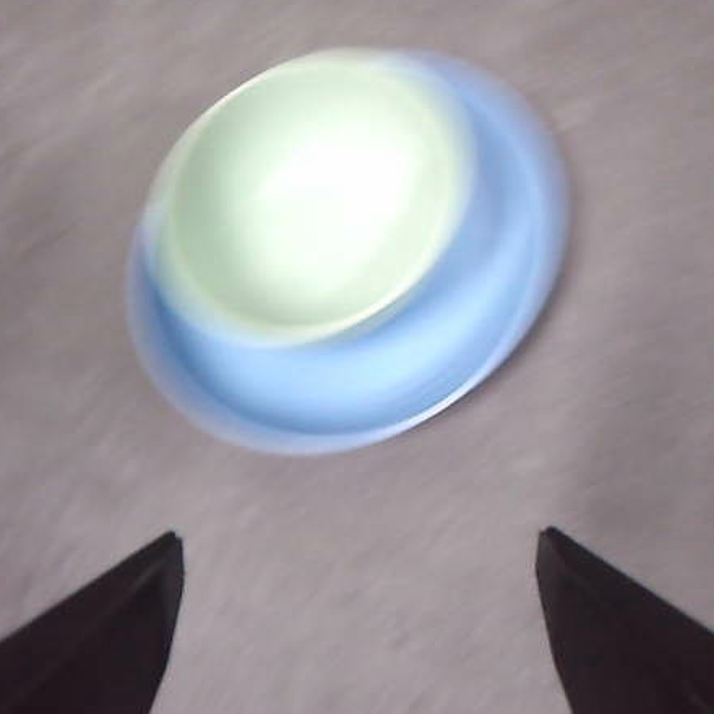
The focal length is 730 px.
Question: Report fingertip-to-blue plate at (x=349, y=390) range. [inches]
Answer: 8.7

Question: Is the pointing axis of your fingers within 0.7 inches of the green bowl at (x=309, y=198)?
Answer: nope

Question: Quick check: fingertips to the green bowl, along the approach axis, how far (inches)?
Answer: 11.5

